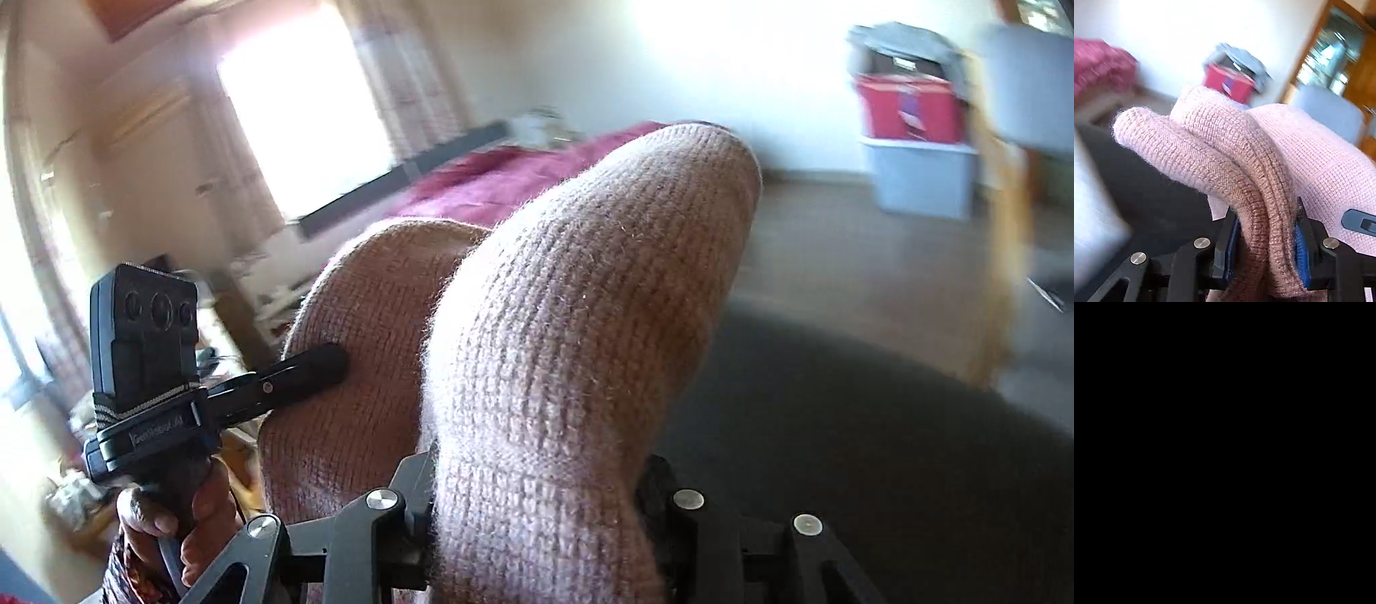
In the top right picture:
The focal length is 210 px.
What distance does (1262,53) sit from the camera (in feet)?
7.61

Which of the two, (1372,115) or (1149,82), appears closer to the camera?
(1372,115)

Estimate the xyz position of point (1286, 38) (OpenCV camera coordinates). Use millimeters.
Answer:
(699, -1365, 2231)

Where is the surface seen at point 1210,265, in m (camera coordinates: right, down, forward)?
(-0.007, 0.044, 0.074)

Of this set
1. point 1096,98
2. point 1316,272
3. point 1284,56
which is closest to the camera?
point 1316,272

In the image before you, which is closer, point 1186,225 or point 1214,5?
point 1186,225

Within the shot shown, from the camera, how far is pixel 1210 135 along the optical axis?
104 millimetres

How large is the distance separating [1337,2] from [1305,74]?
1118 mm

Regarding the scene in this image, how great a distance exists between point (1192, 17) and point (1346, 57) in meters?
2.18

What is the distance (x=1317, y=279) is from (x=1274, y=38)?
103.82 inches

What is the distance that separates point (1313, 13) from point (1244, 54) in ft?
3.74

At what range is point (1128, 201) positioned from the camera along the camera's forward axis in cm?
33.7

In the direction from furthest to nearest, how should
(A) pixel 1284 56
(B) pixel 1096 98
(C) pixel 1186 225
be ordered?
1. (A) pixel 1284 56
2. (B) pixel 1096 98
3. (C) pixel 1186 225

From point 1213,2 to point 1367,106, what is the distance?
7.181ft

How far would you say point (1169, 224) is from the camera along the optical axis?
0.33 meters

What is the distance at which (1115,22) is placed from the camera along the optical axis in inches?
82.40

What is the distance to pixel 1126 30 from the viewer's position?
215.1 centimetres

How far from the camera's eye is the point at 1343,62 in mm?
2527

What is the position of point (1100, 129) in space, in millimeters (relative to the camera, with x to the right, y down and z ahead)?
(-327, -50, 486)

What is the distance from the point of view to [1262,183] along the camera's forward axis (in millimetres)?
98

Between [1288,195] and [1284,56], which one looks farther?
[1284,56]

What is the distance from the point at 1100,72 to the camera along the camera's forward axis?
1.09 meters

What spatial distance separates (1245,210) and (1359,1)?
10.704 ft
